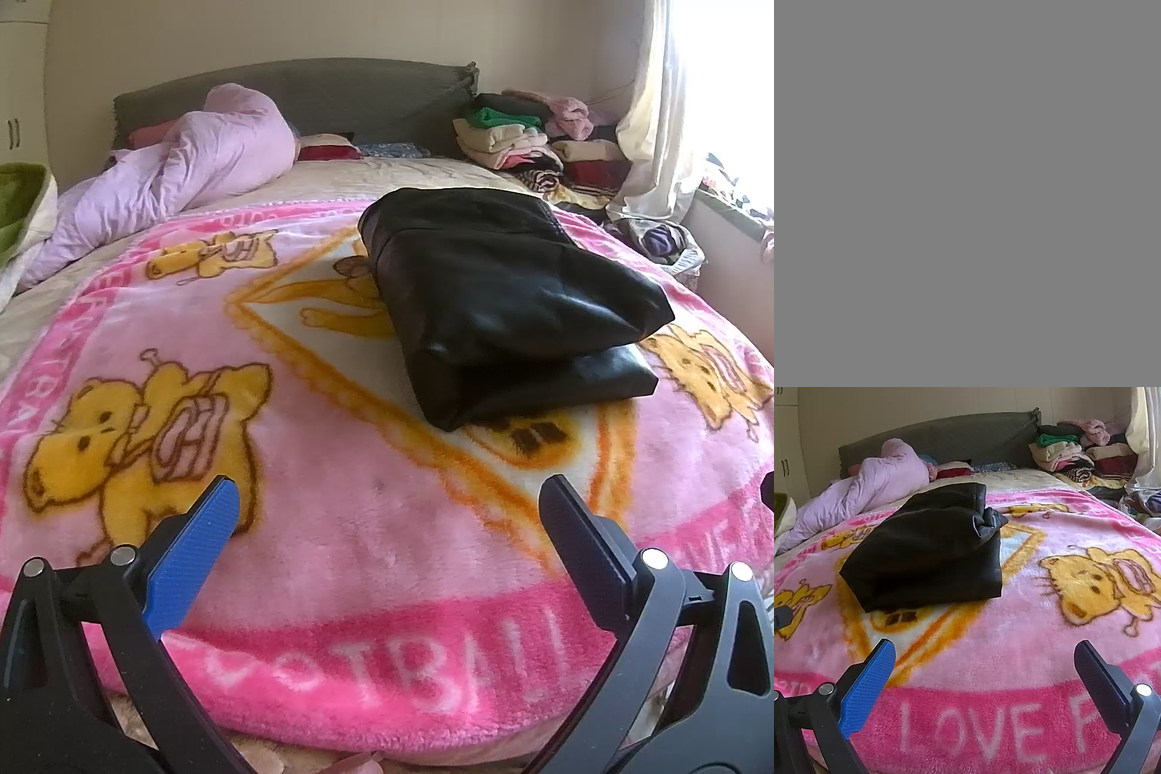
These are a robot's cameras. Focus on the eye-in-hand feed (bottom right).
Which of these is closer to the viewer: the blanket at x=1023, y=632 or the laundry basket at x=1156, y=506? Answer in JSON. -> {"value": "blanket"}
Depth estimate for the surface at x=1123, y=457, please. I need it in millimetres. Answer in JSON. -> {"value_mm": 1253}
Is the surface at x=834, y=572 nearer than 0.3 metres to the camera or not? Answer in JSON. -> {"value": false}
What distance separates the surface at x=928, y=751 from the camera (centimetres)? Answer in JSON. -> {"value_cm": 13.8}
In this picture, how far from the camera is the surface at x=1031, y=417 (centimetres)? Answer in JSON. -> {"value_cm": 167.3}
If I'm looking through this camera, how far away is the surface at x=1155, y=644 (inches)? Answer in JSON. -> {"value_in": 6.5}
